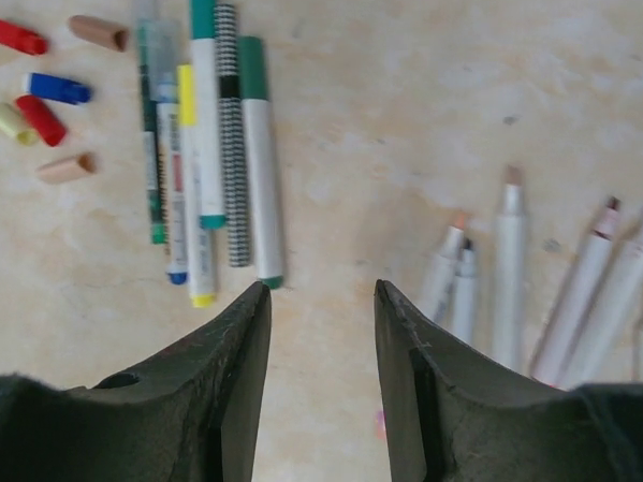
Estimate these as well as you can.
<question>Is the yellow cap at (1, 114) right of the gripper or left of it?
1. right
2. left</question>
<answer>2</answer>
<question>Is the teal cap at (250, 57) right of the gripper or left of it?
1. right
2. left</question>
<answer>2</answer>
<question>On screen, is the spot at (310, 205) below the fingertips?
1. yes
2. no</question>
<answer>2</answer>
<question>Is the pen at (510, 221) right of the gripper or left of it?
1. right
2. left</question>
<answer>1</answer>
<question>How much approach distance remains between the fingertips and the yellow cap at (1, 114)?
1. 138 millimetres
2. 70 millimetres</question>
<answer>1</answer>
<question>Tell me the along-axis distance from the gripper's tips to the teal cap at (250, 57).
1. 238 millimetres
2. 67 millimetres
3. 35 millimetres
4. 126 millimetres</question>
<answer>4</answer>
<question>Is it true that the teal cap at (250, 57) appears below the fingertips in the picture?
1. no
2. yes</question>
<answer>1</answer>
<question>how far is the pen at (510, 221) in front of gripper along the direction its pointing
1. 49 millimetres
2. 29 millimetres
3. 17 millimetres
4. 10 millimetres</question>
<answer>1</answer>
